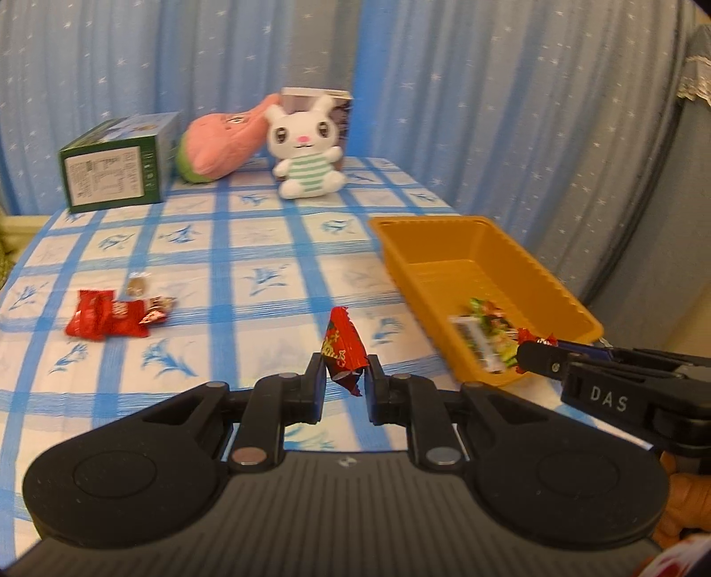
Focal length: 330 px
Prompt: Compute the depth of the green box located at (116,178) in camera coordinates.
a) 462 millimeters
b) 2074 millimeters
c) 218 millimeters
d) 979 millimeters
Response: a

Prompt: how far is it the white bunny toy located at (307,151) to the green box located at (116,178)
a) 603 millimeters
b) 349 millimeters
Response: b

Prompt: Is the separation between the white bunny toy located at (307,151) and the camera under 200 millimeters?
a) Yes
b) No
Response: b

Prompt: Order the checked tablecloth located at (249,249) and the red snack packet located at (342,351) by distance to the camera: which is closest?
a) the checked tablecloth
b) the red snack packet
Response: b

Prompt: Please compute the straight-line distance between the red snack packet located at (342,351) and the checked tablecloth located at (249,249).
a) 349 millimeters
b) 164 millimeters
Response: a

